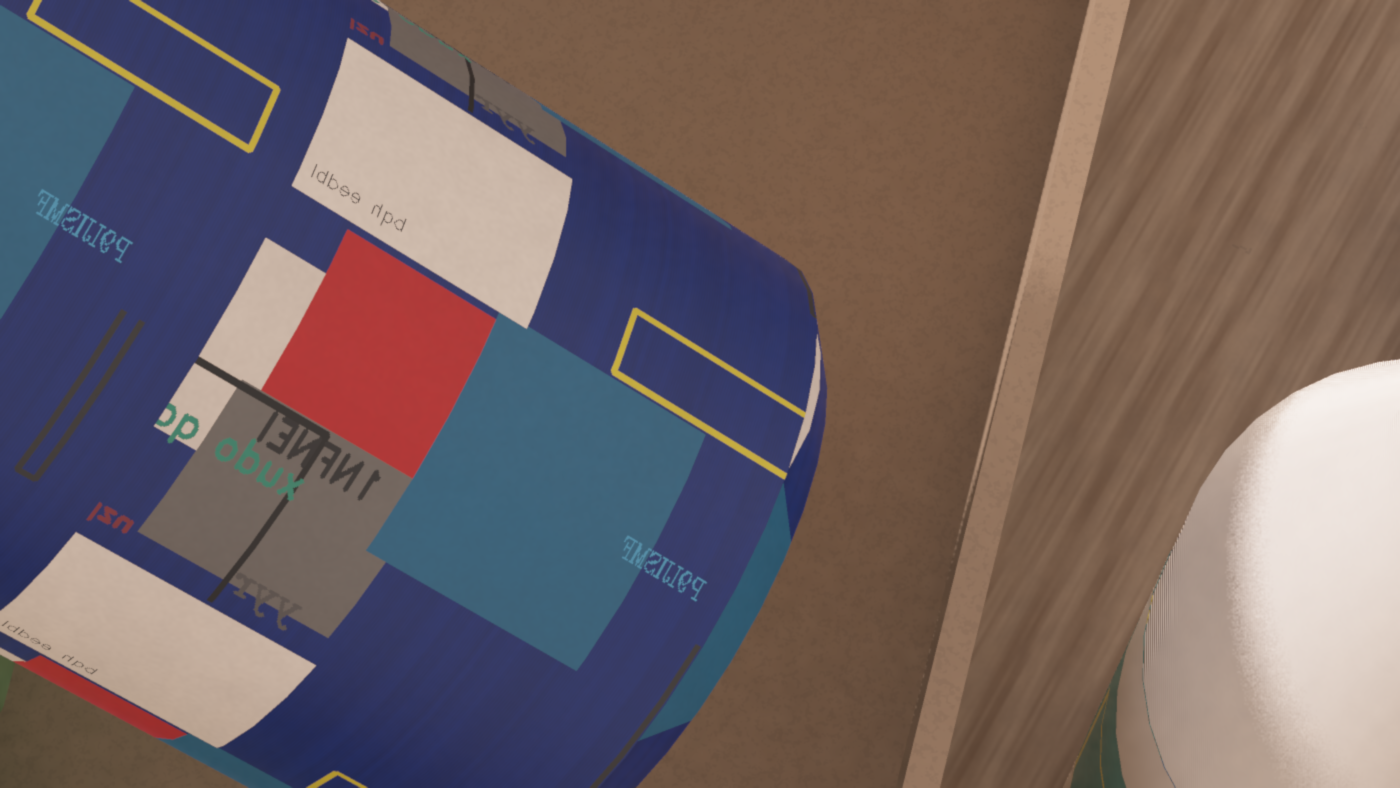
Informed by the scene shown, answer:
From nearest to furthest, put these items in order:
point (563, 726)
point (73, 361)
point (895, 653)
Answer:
point (73, 361) → point (563, 726) → point (895, 653)

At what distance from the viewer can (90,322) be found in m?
0.329

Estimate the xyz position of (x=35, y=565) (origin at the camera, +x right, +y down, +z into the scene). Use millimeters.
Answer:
(-67, 17, 341)

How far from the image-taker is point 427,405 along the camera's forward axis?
0.340 metres

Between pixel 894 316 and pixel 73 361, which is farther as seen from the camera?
pixel 894 316

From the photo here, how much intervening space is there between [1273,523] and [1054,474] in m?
0.170

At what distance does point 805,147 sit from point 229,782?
0.133m

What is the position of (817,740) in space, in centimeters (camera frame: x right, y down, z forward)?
(1.7, 5.1, 49.8)

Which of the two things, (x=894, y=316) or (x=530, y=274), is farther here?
(x=894, y=316)

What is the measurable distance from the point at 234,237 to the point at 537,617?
0.050 metres

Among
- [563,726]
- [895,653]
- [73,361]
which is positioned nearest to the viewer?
[73,361]

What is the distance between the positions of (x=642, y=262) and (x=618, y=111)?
178mm

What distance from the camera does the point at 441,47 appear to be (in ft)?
1.202

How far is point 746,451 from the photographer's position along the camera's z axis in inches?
14.01

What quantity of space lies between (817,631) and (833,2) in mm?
105

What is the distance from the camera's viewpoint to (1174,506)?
515 millimetres

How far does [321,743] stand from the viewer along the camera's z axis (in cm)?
35.5

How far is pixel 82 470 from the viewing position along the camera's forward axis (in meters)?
0.334

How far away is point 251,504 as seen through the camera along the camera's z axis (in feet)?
1.108

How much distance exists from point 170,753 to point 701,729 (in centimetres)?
7.8

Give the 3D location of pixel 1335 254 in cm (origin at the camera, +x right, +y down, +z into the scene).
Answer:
(9.9, -2.2, 53.0)

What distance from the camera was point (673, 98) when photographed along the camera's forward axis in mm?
535
